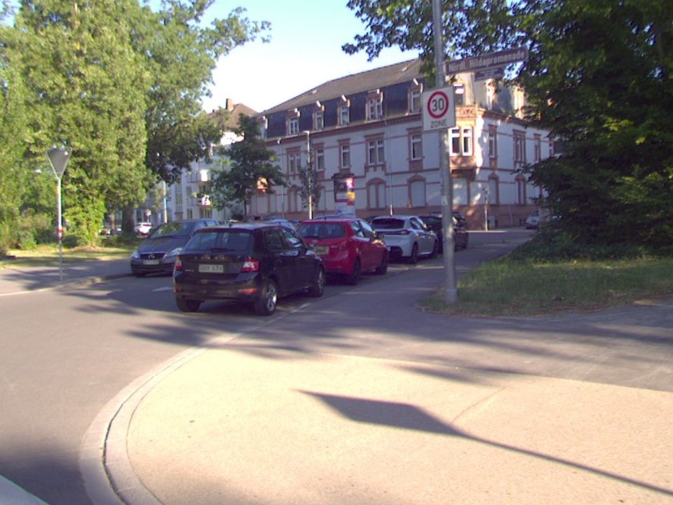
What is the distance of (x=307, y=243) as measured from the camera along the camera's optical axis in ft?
42.9

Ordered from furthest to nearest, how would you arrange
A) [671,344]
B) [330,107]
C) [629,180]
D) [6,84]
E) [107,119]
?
1. [330,107]
2. [107,119]
3. [6,84]
4. [629,180]
5. [671,344]

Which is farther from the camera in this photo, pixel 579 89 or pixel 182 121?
pixel 182 121

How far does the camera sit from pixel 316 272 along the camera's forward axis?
43.9 ft

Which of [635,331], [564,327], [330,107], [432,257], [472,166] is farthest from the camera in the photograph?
[330,107]

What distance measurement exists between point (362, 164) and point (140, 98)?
3034 cm

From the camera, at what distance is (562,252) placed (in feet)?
51.5

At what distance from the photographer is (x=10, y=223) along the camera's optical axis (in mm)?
26451

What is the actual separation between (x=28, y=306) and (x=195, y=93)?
39076 mm

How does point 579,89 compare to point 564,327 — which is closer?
point 564,327

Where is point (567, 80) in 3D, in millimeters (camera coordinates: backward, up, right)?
(-15819, 3828, 5298)

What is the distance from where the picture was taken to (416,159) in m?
56.6

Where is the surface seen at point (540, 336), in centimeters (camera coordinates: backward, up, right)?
(-714, -83, 209)

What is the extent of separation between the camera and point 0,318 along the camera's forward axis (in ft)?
35.2

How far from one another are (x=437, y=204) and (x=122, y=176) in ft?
96.1

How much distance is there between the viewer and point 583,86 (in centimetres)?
1622

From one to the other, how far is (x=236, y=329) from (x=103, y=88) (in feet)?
81.0

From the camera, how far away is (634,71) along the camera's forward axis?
1753 centimetres

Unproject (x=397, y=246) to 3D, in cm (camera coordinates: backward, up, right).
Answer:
(-2057, 18, 180)

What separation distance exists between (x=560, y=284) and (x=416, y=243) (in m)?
10.6

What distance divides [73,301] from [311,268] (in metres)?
4.54

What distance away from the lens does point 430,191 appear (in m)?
55.5
